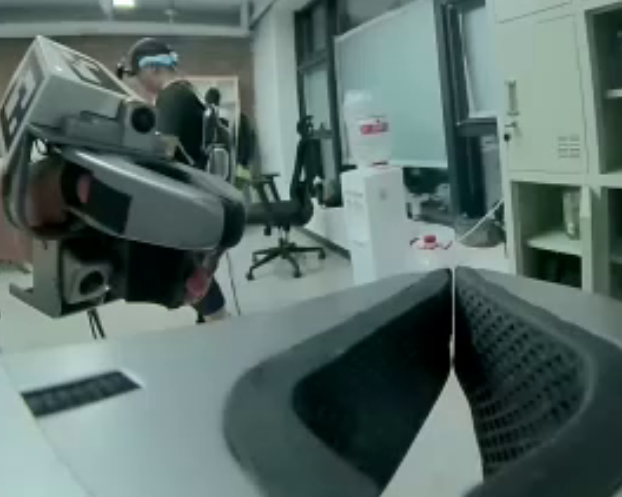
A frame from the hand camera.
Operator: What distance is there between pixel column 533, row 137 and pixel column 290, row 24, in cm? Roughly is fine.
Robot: Around 420 cm.
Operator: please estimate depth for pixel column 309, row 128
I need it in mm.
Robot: The camera is 2980 mm from pixel column 309, row 128.
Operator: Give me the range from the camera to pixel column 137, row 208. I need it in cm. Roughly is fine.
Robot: I'd estimate 17 cm.
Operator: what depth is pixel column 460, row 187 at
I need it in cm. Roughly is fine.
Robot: Pixel column 460, row 187 sits about 211 cm away.
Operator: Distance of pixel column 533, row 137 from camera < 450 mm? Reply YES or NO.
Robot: NO
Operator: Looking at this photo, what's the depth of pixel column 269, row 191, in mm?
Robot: Estimated at 3832 mm.
